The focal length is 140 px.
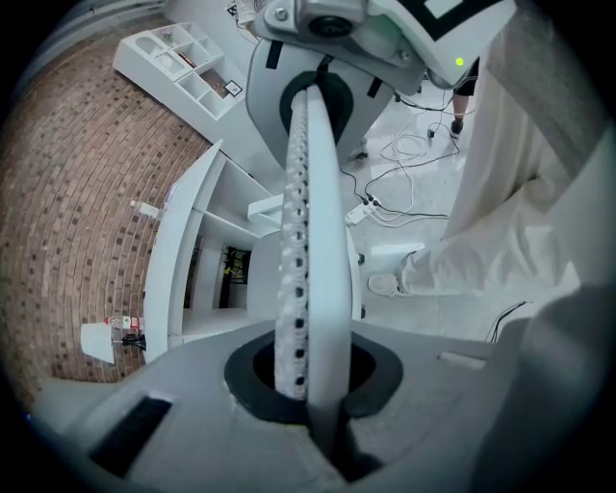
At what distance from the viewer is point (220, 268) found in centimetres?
119.2

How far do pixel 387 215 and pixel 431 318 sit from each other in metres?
0.641

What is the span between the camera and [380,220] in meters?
0.846

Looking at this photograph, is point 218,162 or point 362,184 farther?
point 362,184

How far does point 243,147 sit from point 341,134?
1.576m

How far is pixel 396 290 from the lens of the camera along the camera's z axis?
65.9cm

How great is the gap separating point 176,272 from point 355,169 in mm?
1228

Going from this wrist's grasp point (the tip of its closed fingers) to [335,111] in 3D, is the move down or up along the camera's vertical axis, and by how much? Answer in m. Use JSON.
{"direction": "up", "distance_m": 0.150}

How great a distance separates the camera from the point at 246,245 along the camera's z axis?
3.434 feet

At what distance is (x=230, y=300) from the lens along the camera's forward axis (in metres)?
1.222

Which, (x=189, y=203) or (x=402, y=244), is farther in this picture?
(x=402, y=244)

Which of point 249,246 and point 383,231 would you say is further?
point 249,246

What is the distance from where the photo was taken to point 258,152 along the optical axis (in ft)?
4.255

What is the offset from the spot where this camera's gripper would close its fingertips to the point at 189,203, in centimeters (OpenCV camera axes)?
(-47.1, -20.7, 35.3)

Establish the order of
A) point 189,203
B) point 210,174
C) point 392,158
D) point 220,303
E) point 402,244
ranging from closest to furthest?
1. point 189,203
2. point 210,174
3. point 402,244
4. point 392,158
5. point 220,303

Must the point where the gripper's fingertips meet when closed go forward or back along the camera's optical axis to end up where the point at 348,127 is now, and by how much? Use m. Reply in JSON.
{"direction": "back", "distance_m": 0.024}

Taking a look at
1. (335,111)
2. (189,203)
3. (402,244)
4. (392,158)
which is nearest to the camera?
(335,111)

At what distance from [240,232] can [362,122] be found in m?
0.794

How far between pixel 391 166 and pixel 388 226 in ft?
1.583

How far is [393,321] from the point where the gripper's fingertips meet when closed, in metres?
0.791

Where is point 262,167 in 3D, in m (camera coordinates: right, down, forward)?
(-0.517, -0.858, 1.491)

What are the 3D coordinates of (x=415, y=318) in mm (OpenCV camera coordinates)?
(558, 393, 608)

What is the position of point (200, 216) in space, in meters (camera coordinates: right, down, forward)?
(-0.459, -0.115, 0.534)

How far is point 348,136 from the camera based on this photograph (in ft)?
0.304

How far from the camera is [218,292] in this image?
1.160 meters

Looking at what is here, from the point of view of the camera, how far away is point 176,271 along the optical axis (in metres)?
0.417

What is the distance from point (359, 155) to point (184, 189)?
47.22 inches
